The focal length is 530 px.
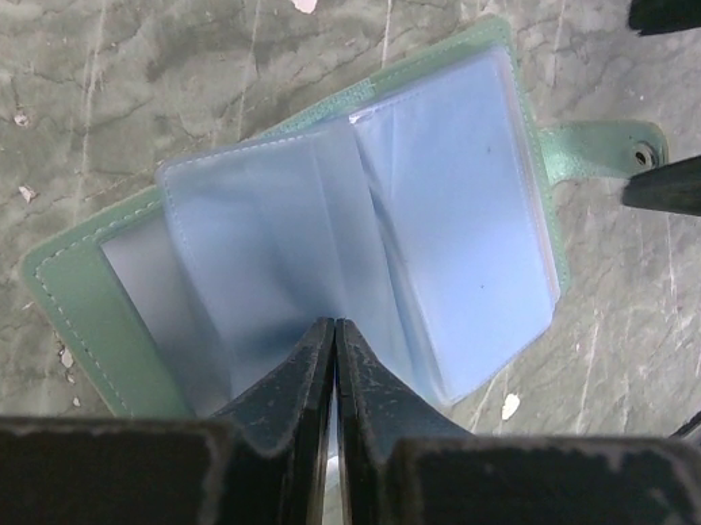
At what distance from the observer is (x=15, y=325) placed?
114mm

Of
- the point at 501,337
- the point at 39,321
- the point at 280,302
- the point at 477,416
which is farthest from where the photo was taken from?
the point at 477,416

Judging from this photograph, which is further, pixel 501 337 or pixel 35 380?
pixel 501 337

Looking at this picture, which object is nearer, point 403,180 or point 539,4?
point 403,180

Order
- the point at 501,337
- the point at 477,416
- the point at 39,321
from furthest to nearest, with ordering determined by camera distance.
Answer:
the point at 477,416 > the point at 501,337 > the point at 39,321

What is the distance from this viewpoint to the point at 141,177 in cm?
12.4

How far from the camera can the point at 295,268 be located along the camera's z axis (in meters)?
0.138

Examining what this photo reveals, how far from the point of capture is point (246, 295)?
0.135 m

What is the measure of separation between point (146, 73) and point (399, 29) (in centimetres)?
7.6

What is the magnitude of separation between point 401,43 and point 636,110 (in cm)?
12.5

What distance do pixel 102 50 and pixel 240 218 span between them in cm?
4.8

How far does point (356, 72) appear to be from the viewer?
0.151 metres

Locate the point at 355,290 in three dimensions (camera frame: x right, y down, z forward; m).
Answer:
(0.001, 0.008, 0.147)

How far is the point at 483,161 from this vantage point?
15.8 centimetres

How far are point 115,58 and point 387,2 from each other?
3.10 inches

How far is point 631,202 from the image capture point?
159mm

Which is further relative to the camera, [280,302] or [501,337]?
[501,337]

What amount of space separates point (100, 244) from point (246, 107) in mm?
49

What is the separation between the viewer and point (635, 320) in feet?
0.806

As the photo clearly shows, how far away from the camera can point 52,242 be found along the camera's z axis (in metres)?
0.116

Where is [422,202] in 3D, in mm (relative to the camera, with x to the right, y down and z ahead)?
(20, -17, 150)

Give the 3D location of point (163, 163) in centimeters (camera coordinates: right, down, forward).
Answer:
(-4.5, -2.4, 12.6)

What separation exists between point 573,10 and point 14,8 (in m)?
0.180
